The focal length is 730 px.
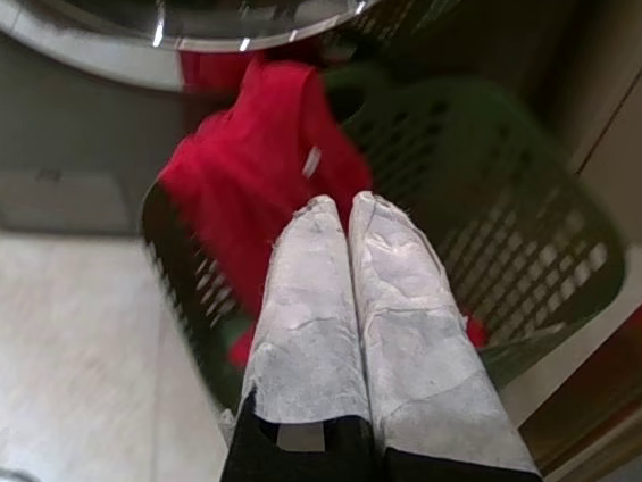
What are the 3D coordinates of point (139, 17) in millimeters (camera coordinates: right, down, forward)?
(-158, -193, 632)

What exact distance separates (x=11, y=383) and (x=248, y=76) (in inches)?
18.99

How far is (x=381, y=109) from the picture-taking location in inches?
28.54

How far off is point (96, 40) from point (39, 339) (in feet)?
1.36

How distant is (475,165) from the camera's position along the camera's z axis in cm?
80.6

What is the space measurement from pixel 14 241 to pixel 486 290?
1.989 feet

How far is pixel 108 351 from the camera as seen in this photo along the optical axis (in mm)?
891

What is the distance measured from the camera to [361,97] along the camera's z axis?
2.286 ft

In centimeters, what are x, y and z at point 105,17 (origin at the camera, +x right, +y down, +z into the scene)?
(-18.6, -19.1, 62.4)

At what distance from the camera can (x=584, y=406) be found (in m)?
0.59

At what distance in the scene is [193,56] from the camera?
0.66m

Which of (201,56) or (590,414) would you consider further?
(201,56)

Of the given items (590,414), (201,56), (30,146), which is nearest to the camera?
(590,414)

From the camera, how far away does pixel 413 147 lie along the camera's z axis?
2.608 ft

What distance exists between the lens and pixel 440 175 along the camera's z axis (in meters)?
0.84

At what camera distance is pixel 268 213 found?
0.69 metres

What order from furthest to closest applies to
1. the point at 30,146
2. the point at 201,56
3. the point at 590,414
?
the point at 30,146 > the point at 201,56 > the point at 590,414

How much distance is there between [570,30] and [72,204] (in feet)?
1.96

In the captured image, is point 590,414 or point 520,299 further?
point 520,299

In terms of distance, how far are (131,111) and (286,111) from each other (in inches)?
7.51

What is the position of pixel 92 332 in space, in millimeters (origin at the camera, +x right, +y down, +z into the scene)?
(-286, 113, 903)

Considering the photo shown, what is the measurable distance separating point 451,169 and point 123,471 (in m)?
0.50

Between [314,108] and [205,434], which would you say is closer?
[314,108]
